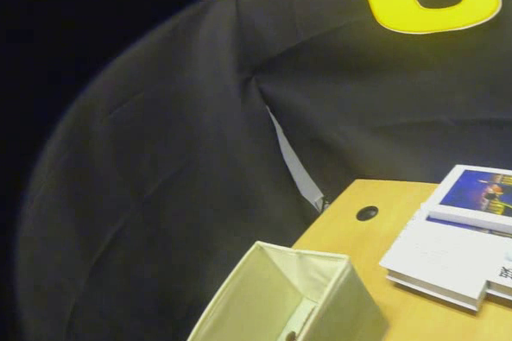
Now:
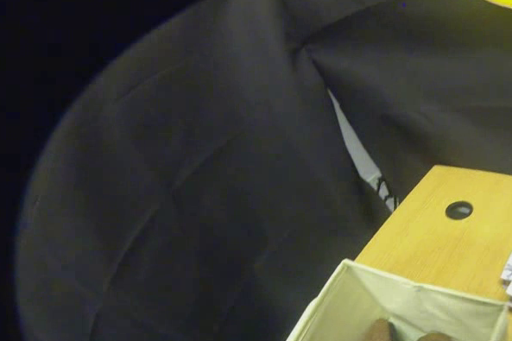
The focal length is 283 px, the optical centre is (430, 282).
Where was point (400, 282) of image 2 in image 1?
[289, 252]
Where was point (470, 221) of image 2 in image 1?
[374, 221]
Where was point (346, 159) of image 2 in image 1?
[288, 180]
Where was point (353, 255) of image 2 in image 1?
hidden
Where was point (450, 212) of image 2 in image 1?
[360, 215]
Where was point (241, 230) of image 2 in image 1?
[195, 239]
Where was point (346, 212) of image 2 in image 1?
[286, 225]
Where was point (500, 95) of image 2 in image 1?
[401, 113]
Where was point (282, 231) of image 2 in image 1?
[230, 241]
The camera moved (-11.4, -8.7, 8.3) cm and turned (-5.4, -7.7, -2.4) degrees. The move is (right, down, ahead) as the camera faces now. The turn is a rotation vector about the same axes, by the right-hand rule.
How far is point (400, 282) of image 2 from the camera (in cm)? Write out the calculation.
Match in image 1: (289, 252)
Lens distortion: too large to triangulate
Depth by eye ≈ 28.2 cm
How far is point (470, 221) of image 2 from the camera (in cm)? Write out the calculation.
Match in image 1: (374, 221)
Lens distortion: too large to triangulate
Depth by eye ≈ 53.8 cm
